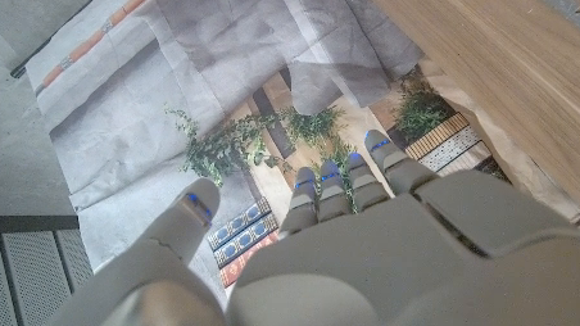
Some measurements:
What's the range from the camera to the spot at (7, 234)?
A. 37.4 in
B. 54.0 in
B.
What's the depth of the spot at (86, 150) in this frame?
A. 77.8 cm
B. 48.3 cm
A.
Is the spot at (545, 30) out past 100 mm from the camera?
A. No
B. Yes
B.
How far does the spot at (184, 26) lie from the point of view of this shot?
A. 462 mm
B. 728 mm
B.
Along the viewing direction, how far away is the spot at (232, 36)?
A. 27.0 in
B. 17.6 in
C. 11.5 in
A.
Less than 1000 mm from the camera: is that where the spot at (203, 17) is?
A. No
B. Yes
B.
